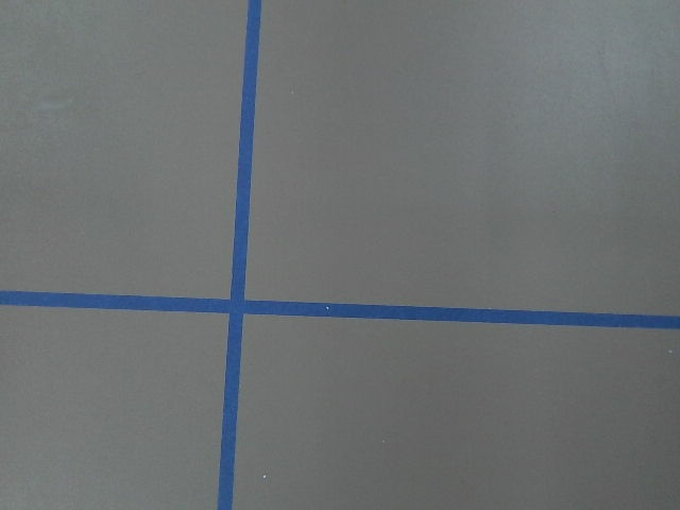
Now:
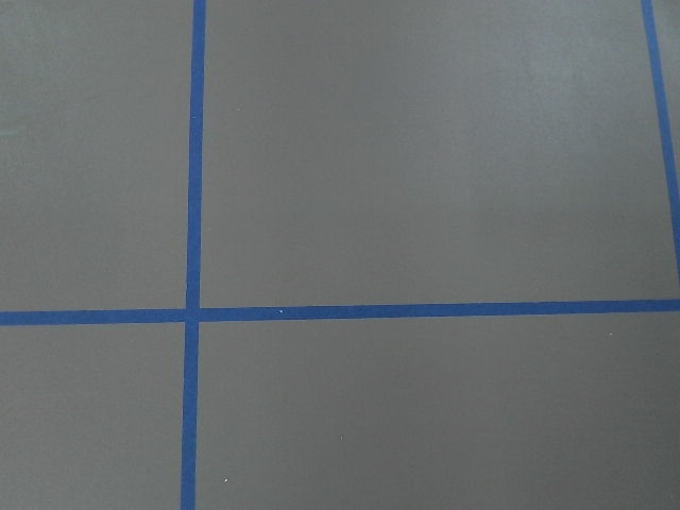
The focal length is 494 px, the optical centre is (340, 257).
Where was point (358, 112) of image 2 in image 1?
[418, 100]
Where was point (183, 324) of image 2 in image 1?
[227, 315]
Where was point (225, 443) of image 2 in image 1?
[265, 439]
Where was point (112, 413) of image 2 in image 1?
[152, 402]
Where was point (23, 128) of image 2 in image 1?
[70, 101]
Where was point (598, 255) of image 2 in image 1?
[664, 267]
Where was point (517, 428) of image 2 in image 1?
[565, 443]
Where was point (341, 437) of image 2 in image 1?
[383, 440]
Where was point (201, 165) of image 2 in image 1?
[251, 150]
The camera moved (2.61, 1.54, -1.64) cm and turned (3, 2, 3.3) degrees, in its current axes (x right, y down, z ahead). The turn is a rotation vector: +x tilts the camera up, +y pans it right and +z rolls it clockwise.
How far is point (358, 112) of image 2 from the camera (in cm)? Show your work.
In image 1: (418, 100)
Lens distortion: small
Without the rotation = (418, 100) rotated by (-3, -2, -3.3) degrees = (391, 125)
Parallax in x = 391 - 358 = 33 px
Pixels from centre = 391 - 340 = 51 px
Depth = (focal length * move right - pixels from centre * move ahead) / parallax = (494 * 2.61 - 51 * (-1.64)) / 33 = (1289.34 - (-83.64)) / 33 = 1372.98 / 33 = 41.6 cm
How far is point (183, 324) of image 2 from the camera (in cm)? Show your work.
In image 1: (227, 315)
Lens distortion: small
Without the rotation = (227, 315) rotated by (-3, -2, -3.3) degrees = (212, 349)
Parallax in x = 212 - 183 = 29 px
Pixels from centre = 212 - 340 = -128 px
Depth = (focal length * move right - pixels from centre * move ahead) / parallax = (494 * 2.61 - (-128) * (-1.64)) / 29 = (1289.34 - 209.92) / 29 = 1079.42 / 29 = 37.2 cm
